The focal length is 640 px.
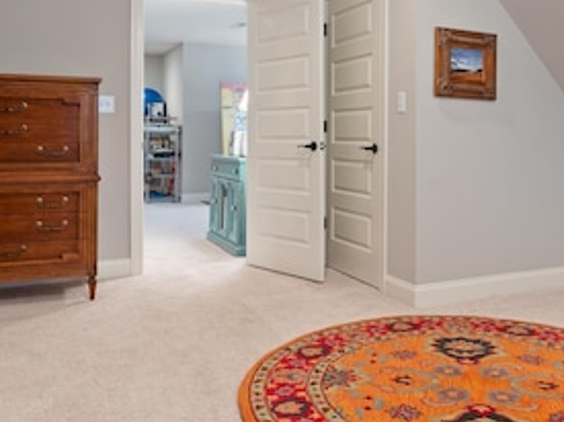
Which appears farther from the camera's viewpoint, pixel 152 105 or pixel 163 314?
pixel 152 105

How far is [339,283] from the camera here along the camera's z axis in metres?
4.21

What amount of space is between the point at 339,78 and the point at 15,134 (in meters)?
2.08

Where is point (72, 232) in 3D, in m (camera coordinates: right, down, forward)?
(-1.15, 0.11, 3.73)

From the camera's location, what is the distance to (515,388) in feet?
7.90

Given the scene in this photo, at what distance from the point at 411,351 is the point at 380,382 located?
39 centimetres

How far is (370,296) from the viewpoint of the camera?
3.89 m

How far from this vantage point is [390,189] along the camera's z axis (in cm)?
386

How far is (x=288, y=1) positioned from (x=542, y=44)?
5.67ft

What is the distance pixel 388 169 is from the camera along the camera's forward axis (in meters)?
3.87

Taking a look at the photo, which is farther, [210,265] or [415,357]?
[210,265]

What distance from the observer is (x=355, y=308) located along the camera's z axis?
363 cm

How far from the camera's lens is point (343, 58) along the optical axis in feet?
14.3

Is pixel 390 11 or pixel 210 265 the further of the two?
pixel 210 265

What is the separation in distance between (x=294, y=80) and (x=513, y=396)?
2.67m

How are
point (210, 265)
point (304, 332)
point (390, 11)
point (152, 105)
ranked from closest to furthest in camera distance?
1. point (304, 332)
2. point (390, 11)
3. point (210, 265)
4. point (152, 105)

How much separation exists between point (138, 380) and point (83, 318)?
1.00 metres

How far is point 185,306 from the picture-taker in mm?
3725

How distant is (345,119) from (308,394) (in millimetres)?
2373

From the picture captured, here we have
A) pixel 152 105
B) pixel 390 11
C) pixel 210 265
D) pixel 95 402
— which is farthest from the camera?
pixel 152 105

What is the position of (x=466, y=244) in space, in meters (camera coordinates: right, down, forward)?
(1.12, 0.20, 3.77)

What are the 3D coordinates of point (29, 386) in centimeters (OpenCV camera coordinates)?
(-94, 66, 258)

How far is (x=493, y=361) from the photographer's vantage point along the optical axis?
8.87 feet
